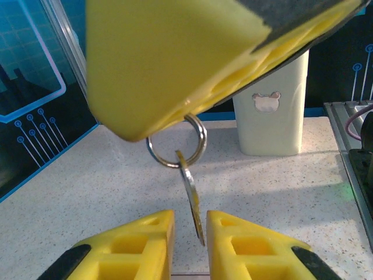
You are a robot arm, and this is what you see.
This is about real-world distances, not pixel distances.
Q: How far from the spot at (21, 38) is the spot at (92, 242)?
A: Straight line: 76.3cm.
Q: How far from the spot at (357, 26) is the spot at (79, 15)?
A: Straight line: 73.0cm.
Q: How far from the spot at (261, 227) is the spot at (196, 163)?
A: Straight line: 41.2cm.
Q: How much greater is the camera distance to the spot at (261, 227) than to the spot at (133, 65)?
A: Roughly 3.1cm.
